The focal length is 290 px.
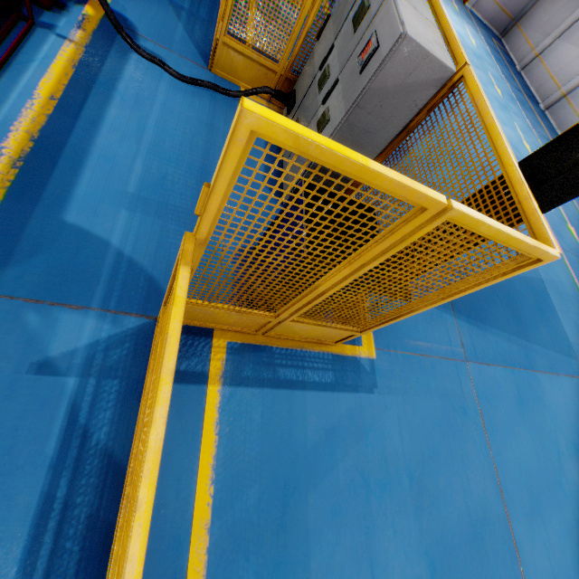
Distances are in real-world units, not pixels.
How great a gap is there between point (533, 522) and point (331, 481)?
3.30 metres

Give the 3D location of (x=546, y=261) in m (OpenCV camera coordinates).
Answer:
(1.55, -0.17, 1.74)

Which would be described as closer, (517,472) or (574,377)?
(517,472)

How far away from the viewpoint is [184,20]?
461cm

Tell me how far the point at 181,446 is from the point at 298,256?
1.83m

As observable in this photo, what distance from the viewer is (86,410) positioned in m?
2.20

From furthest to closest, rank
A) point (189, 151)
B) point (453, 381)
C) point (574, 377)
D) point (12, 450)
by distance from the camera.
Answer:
point (574, 377), point (453, 381), point (189, 151), point (12, 450)

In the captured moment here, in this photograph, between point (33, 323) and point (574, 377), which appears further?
point (574, 377)

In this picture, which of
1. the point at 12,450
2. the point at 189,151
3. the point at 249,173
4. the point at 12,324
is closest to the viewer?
the point at 12,450

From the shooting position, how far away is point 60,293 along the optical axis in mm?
2410

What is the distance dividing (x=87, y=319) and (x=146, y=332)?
462 mm

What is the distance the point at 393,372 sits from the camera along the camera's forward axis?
149 inches

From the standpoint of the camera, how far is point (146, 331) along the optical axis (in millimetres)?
2600

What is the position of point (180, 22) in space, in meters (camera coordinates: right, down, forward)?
(-1.71, -4.20, 4.54)

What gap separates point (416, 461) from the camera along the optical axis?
3.40m

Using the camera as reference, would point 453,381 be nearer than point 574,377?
Yes

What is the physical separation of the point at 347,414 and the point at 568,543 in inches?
157

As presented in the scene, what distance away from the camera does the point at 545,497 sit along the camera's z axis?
4207 millimetres

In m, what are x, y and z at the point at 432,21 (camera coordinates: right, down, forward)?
(1.40, -2.62, 2.82)

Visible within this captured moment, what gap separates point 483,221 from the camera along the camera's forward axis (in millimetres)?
1411

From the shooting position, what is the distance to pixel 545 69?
17578 mm

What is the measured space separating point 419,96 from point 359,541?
4225mm

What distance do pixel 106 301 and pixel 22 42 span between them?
313 centimetres
